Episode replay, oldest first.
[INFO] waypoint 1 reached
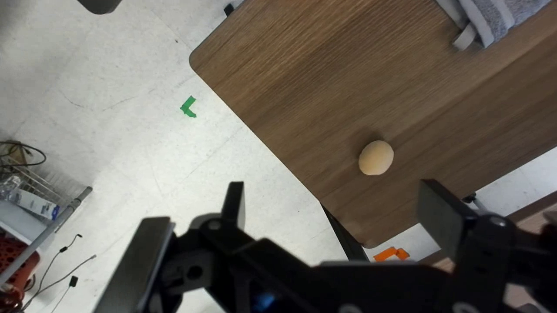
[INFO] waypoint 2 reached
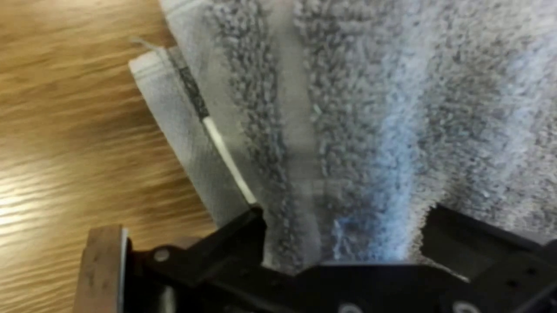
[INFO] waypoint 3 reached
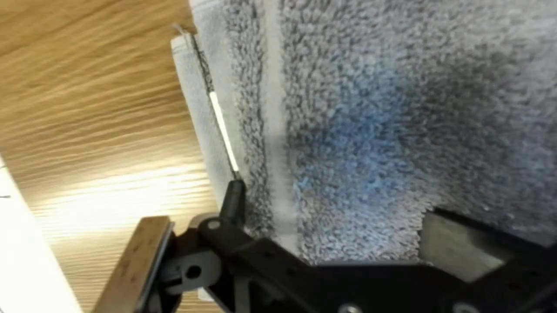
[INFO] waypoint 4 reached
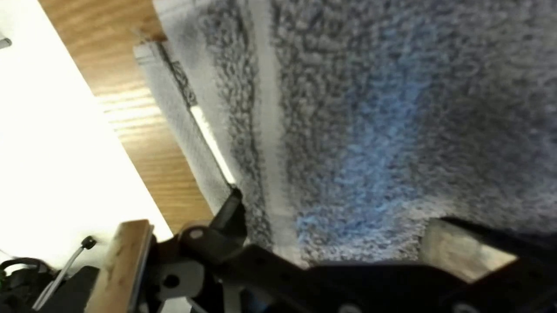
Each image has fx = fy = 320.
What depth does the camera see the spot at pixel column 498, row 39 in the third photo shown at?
11.4 cm.
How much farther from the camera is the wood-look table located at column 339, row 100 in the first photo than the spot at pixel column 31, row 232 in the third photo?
20.4 cm.
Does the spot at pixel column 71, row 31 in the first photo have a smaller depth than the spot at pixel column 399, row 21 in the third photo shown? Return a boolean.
False
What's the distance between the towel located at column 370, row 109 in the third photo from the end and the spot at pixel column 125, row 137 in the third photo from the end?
9.8 cm.
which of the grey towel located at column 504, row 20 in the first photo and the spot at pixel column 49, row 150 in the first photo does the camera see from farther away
The spot at pixel column 49, row 150 in the first photo.
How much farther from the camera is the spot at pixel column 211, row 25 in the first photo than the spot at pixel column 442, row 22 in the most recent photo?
97.3 cm.
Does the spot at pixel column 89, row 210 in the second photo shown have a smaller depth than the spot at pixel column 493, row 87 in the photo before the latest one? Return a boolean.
False
